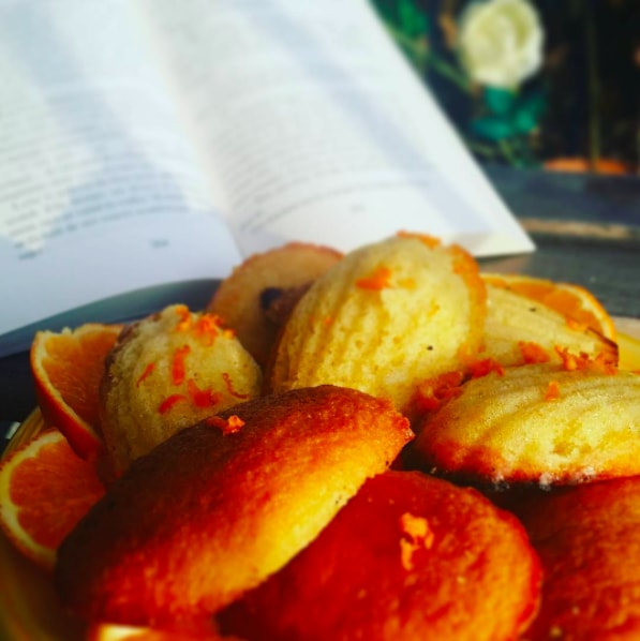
Which is further off, the golden brown madeleine at (223, 505) or the orange slice at (72, 381)?
Answer:
The orange slice.
Find which of the shell-shaped madeleine at (384, 321) and the orange zest shred at (414, 538) lies farther from the camera.
Answer:
The shell-shaped madeleine.
how far away is the spot at pixel (4, 166) from the camera in this shot
Answer:
About 389 mm.
Give the depth of the spot at pixel (86, 463) relative to the camera.
Answer:
About 260 mm.
distance camera the spot at pixel (314, 316)
Answer:
About 280 mm.
Guess how far the spot at pixel (609, 473) is from the lens.
Answer:
About 239 mm.
